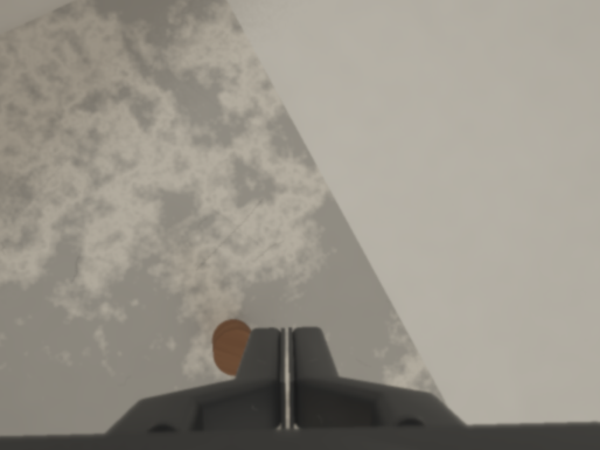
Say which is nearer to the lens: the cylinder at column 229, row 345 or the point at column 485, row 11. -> The cylinder at column 229, row 345
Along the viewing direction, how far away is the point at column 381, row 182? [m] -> Approx. 0.328 m
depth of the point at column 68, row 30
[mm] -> Approx. 301 mm
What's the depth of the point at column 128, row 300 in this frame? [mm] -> Approx. 303 mm
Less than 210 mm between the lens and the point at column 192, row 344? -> No
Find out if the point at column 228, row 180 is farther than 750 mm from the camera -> No
